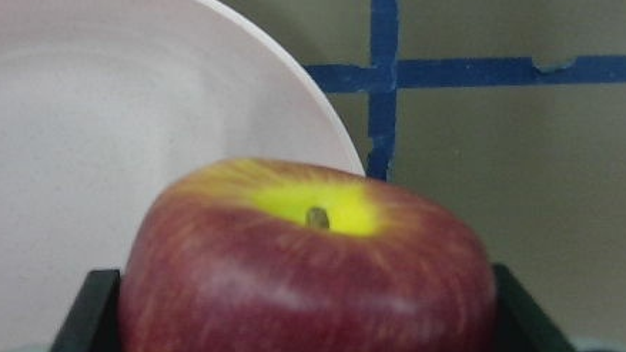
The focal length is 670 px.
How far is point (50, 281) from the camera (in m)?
0.224
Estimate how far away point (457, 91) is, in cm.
23.2
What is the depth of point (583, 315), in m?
0.252
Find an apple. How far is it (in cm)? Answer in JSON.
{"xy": [307, 307], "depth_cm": 10.3}
